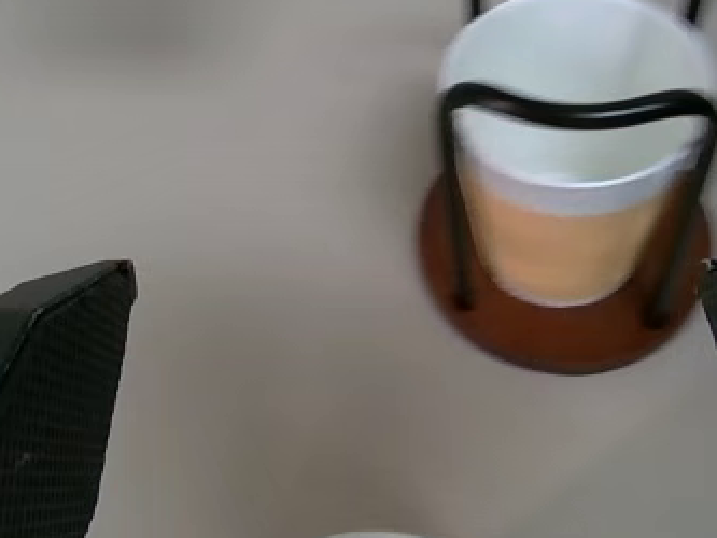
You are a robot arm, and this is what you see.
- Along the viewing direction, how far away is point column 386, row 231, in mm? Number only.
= 330
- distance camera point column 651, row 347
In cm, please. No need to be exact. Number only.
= 29
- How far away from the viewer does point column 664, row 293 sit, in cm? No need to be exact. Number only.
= 27
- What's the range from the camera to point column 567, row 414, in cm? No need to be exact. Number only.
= 29
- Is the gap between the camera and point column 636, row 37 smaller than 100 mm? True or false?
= False.
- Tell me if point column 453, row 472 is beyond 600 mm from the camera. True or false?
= False.
